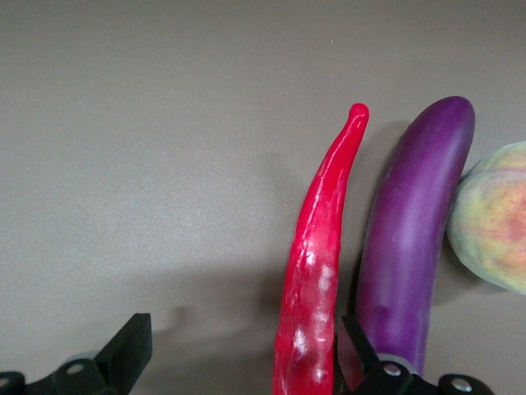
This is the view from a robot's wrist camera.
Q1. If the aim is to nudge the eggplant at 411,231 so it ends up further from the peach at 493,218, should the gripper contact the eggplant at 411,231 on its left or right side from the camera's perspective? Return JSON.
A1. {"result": "right"}

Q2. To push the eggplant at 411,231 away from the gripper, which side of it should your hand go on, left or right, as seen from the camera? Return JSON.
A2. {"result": "left"}

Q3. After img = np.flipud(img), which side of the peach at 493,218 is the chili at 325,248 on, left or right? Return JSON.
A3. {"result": "left"}

